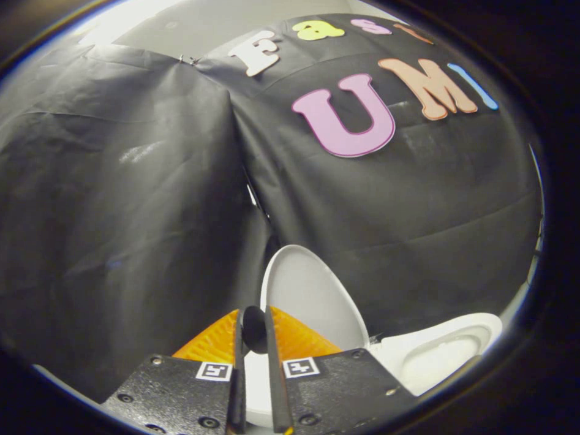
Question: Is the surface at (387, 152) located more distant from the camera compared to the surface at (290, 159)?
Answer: no

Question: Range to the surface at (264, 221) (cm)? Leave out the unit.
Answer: 58.1

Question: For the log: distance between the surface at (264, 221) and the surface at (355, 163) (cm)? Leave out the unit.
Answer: 33.8

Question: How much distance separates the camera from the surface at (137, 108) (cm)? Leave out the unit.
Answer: 38.5

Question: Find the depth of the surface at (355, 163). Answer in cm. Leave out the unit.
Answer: 54.8

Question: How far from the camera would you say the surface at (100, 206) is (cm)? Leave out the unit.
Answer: 26.8

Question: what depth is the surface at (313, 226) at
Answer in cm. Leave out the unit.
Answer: 60.8

